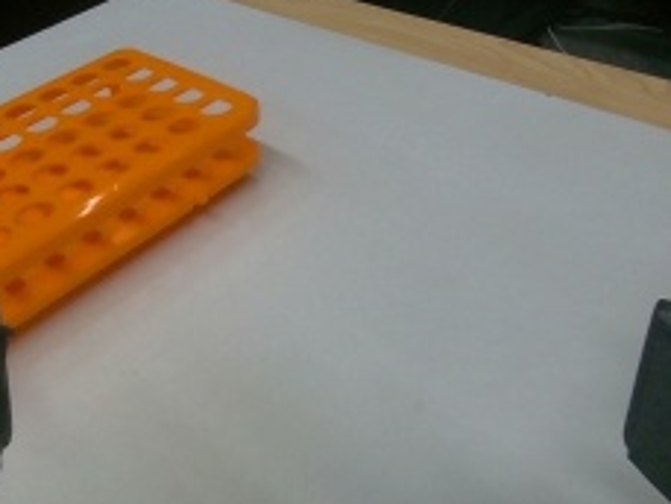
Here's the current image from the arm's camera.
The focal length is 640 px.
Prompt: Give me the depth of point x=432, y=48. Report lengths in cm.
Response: around 52.3 cm

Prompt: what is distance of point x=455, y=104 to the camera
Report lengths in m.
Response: around 0.422 m

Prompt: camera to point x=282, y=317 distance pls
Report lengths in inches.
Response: around 11.3 in

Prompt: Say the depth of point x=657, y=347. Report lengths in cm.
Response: around 8.3 cm

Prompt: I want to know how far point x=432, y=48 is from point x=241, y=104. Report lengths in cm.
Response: around 23.9 cm

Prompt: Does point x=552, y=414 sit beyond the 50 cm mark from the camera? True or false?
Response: false

